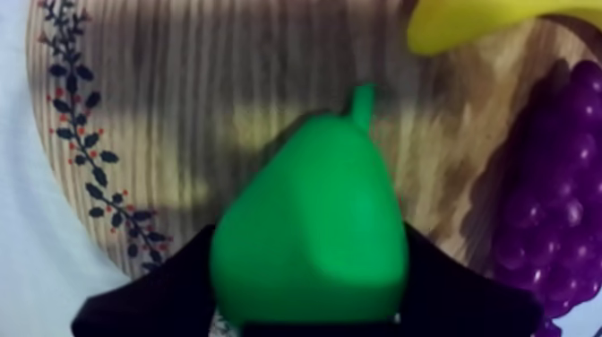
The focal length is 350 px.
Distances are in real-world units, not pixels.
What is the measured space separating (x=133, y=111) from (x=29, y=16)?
0.060 m

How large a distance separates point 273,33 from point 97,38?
6.5 cm

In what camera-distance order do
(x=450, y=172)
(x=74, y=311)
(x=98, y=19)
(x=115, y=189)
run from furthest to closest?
1. (x=74, y=311)
2. (x=450, y=172)
3. (x=115, y=189)
4. (x=98, y=19)

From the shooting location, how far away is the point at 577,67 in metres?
0.112

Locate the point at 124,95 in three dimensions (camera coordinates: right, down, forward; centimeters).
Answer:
(-6.5, -2.8, 11.3)

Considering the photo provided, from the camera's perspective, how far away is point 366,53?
0.404 ft

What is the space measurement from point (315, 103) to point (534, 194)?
96 millimetres

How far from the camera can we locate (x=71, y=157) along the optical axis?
0.383ft

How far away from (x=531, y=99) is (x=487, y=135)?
0.030 m

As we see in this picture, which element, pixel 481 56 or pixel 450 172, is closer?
pixel 481 56

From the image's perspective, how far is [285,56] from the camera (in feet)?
0.397

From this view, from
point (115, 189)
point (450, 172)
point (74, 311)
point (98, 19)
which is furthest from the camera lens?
point (74, 311)

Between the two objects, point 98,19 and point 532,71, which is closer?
point 98,19

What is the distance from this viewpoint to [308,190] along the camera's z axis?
9.7 cm

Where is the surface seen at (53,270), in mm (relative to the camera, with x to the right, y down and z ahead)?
(-141, 57, 155)

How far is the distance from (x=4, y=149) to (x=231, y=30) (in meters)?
0.129

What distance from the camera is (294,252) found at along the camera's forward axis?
3.57 inches

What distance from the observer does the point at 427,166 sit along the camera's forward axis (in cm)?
14.5

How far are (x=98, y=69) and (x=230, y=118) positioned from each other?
5.4cm

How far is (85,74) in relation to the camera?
0.348ft

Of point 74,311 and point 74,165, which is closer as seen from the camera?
point 74,165

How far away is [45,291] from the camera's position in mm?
161

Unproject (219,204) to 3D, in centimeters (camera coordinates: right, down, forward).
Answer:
(-3.3, 1.4, 13.9)
